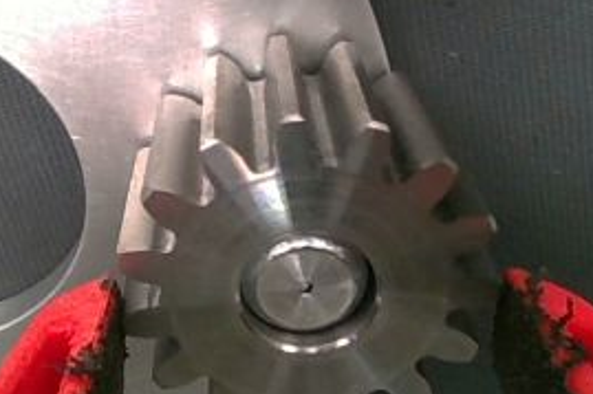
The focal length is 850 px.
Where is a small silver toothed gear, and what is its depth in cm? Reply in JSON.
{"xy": [298, 263], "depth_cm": 9.0}
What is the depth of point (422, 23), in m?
0.116
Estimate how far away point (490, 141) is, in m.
0.123
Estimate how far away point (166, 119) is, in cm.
10.3
